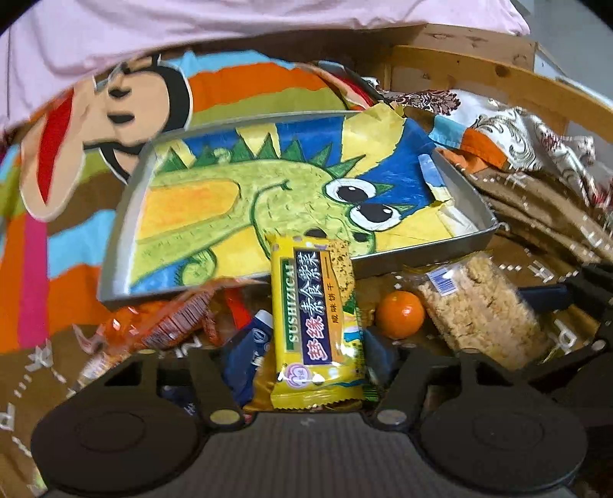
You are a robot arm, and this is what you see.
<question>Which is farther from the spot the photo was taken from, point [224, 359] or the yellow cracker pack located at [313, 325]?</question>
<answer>yellow cracker pack located at [313, 325]</answer>
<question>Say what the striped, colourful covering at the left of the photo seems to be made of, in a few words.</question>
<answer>Woven or printed fabric</answer>
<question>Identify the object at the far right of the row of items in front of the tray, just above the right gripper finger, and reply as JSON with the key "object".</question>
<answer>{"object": "clear plastic packet of tan, lumpy food"}</answer>
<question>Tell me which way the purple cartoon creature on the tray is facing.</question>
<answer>The cartoon creature on the tray is green, not purple, and it faces right.</answer>
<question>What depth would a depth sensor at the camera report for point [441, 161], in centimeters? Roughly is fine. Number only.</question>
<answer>29</answer>
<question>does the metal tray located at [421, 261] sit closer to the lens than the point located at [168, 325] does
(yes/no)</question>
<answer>No.</answer>
